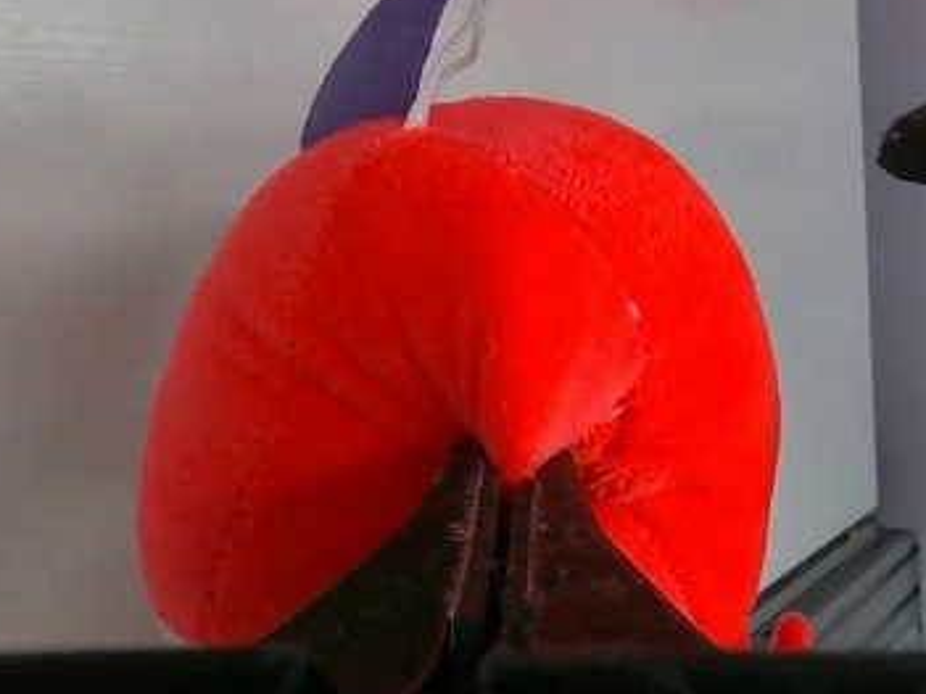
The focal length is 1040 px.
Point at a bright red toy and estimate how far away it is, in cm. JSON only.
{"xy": [505, 273], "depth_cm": 13.6}
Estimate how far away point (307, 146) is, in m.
0.179
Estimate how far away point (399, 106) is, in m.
0.162
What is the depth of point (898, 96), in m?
0.674
